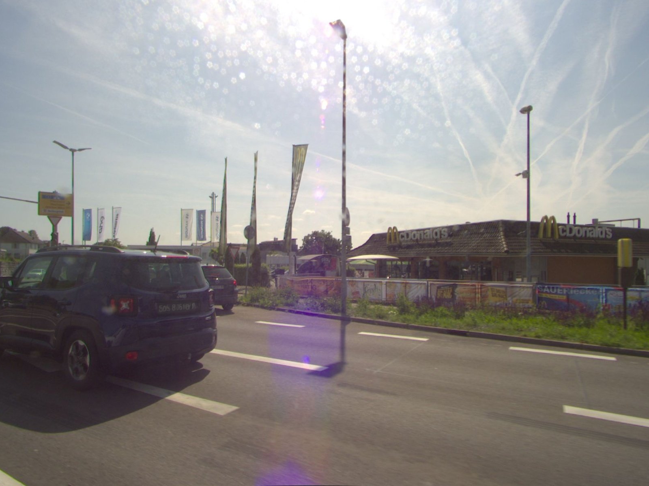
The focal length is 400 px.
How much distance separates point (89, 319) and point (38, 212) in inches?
1045

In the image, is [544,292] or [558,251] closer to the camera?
[544,292]

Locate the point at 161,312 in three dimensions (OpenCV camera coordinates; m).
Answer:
(-1.80, 0.74, 4.31)

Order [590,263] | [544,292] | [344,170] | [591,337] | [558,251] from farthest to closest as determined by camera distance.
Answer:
[590,263]
[558,251]
[544,292]
[344,170]
[591,337]

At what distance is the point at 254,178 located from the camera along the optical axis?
26902mm

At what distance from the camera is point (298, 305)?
13624 mm

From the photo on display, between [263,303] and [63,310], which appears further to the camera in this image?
[263,303]

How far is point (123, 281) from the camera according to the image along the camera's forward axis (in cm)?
441

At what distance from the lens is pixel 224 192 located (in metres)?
28.3

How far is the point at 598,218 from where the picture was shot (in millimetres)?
32159

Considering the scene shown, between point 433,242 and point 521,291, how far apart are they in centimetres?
1011

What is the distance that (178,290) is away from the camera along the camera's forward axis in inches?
175

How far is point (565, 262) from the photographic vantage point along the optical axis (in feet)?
78.9

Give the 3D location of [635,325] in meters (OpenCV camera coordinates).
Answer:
(6.56, 1.67, 8.68)

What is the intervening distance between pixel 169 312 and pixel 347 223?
9.04m

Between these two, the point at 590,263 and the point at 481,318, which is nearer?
the point at 481,318

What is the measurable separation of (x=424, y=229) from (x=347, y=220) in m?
15.8

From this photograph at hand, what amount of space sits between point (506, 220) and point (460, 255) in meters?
3.05

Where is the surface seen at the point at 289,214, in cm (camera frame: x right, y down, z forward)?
(-226, -176, 2545)

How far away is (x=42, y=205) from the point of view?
25619 millimetres

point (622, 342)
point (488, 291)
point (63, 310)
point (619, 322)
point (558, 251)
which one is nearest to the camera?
point (63, 310)

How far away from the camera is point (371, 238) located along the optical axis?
32860mm

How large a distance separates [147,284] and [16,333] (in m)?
2.52
